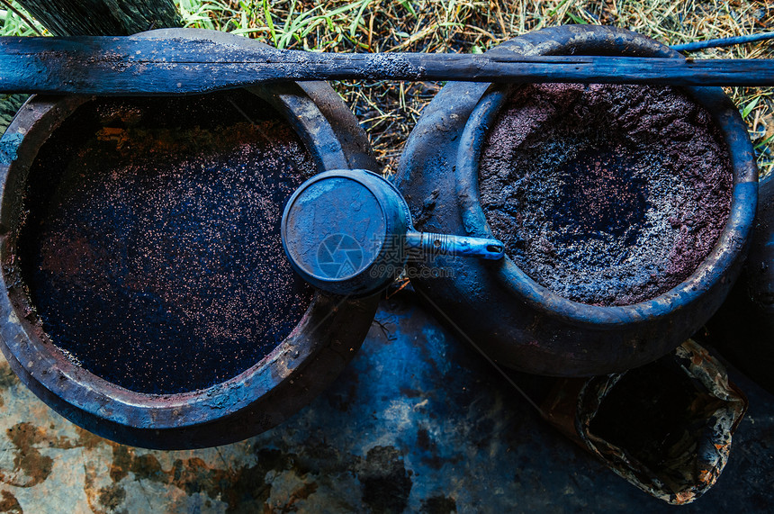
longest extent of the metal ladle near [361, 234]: 27 cm.
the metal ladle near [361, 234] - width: 15 cm.
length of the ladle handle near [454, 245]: 12 cm.
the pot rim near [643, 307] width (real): 39 cm.
